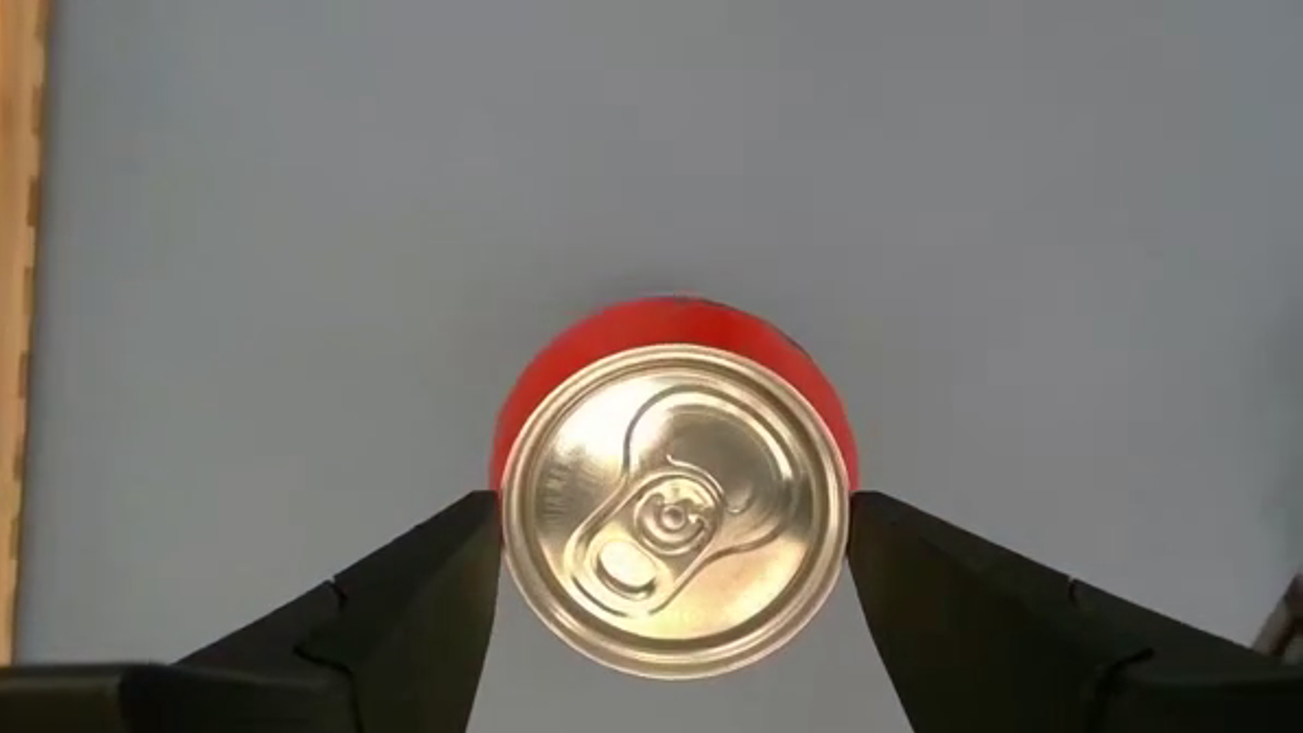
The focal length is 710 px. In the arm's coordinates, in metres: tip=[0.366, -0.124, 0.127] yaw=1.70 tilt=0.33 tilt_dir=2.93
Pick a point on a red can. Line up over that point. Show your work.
Red can: at (674, 515)
Where the gripper would land: (663, 511)
Error right in the image ≈ 0.001 m
Error up in the image ≈ -0.001 m
Image right, in the arm's axes = (cos(yaw), sin(yaw)) = (cos(1.70), sin(1.70)) = (-0.129, 0.992)
Image up, in the arm's axes = (-sin(yaw), cos(yaw)) = (-0.992, -0.129)
Move = error right × image right + error up × image up = 0.001 × (-0.129, 0.992) + (-0.001) × (-0.992, -0.129) = (0.001, 0.001) m
Goal = tip + move = (0.366, -0.124) + (0.001, 0.001) = (0.367, -0.123) m
Length of the move = √(0.001² + 0.001²) = 0.001 m
Lined up already (within 0.02 m)? 0.001 < 0.02, so yes
